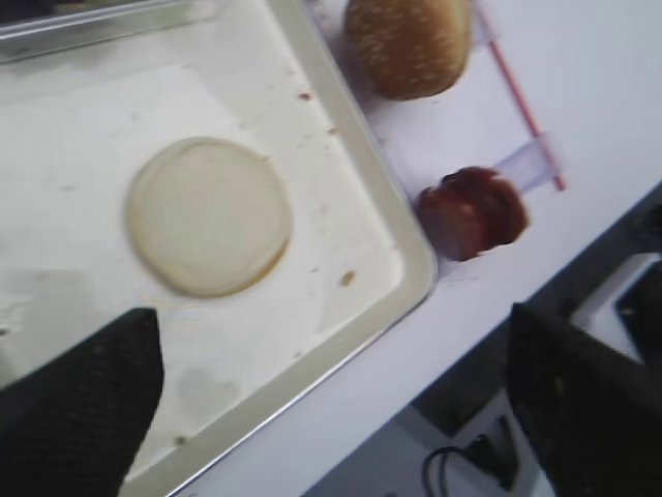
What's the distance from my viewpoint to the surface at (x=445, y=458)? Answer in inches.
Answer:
15.4 in
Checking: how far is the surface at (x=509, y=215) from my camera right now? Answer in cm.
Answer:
33.1 cm
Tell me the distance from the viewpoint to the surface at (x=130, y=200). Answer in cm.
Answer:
27.9 cm
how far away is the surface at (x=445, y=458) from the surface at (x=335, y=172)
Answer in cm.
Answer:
23.5 cm
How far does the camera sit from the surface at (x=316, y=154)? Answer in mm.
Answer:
337 mm
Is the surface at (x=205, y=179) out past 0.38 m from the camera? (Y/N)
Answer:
N
